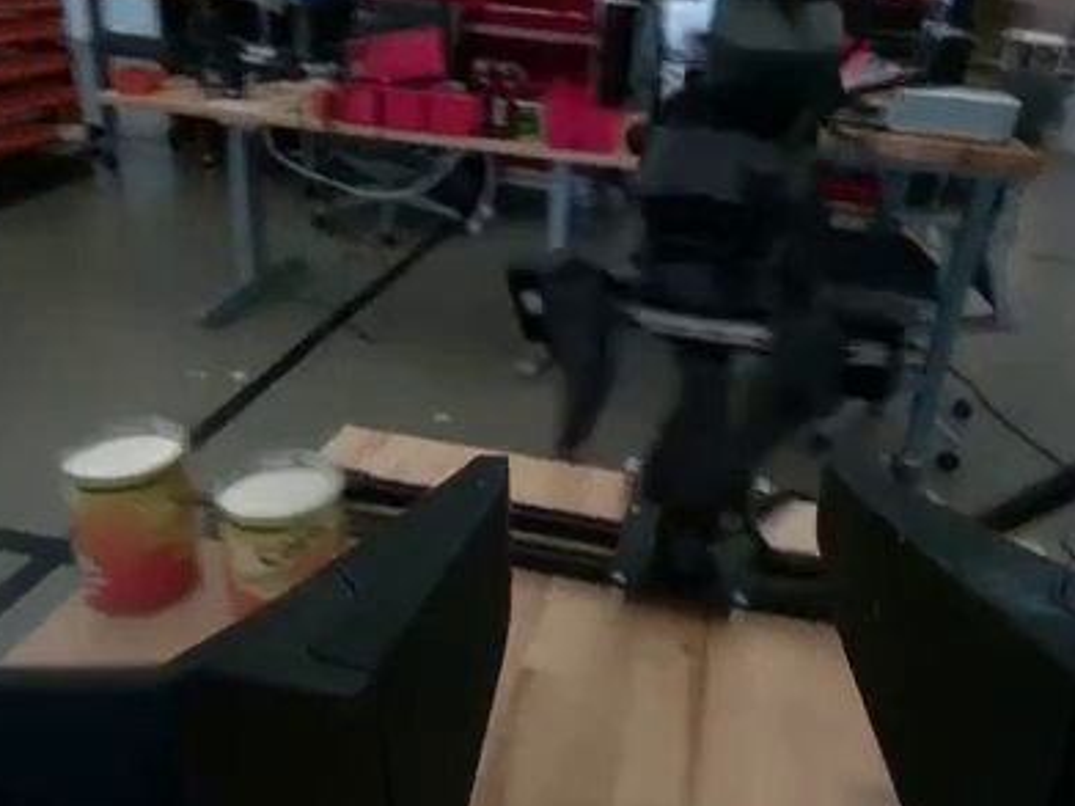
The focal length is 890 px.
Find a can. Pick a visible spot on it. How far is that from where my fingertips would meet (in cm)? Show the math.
Where the fingertips would meet: at (684, 510), depth ≈ 11.0 cm
Can: at (130, 488), depth ≈ 48.8 cm
Forward = object depth − fingertip depth = 48.8 − 11.0 = 37.8 cm
Right of the fingertips ≈ -27.0 cm
Down from the fingertips ≈ 5.5 cm
Straight-line distance = √(forward² + right² + down²) = √(37.8² + (-27.0)² + 5.5²) = 46.8 cm
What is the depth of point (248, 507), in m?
0.470
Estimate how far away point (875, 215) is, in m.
2.809
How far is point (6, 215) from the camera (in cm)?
424.7
